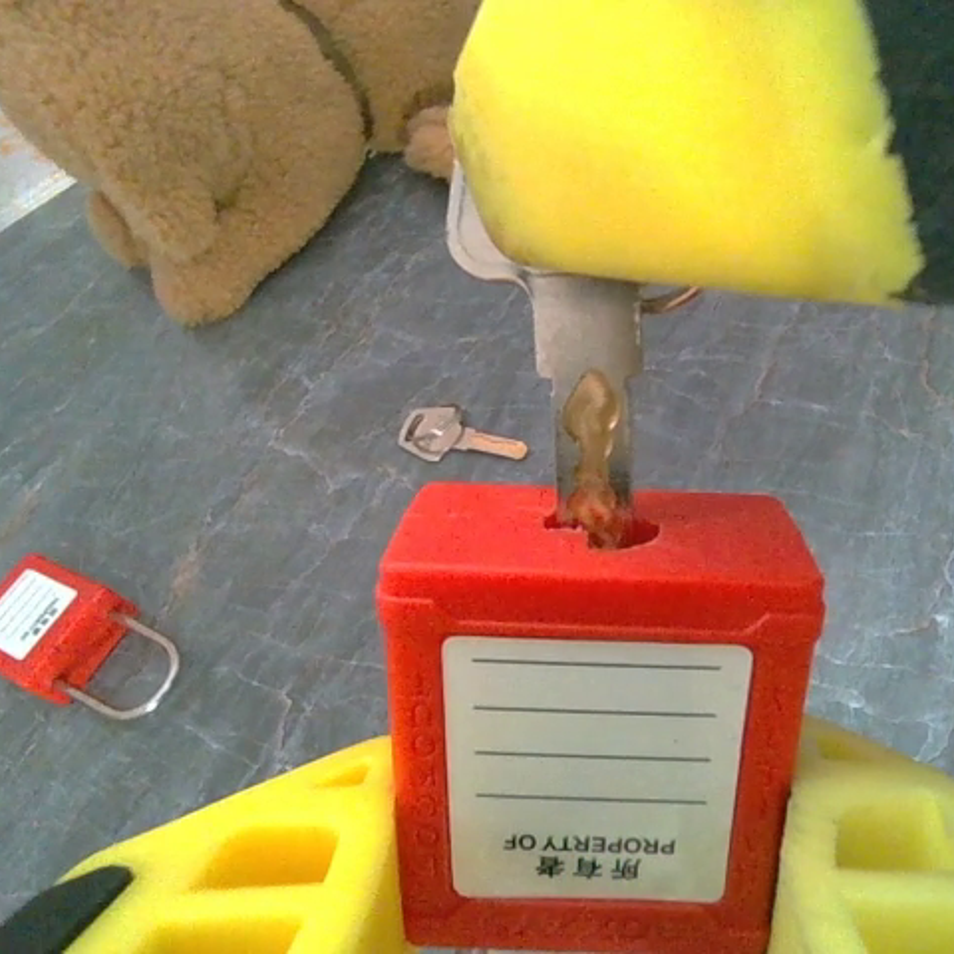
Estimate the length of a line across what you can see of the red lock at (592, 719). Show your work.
True size ~ 3.6 cm
Edges: (389, 712), (800, 728)
Size in the image = sqrt((800 - 389)**2 + (728 - 712)**2) = 411 px
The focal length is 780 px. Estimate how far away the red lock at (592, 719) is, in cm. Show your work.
Distance = focal length * true size / size in the image = 780 * 3.6 / 411 = 6.8 cm
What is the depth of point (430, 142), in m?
0.373
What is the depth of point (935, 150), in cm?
3.8
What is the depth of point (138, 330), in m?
0.388
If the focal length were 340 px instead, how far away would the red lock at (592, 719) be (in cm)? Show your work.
Distance = focal length * true size / size in the image = 340 * 3.6 / 411 = 3.0 cm
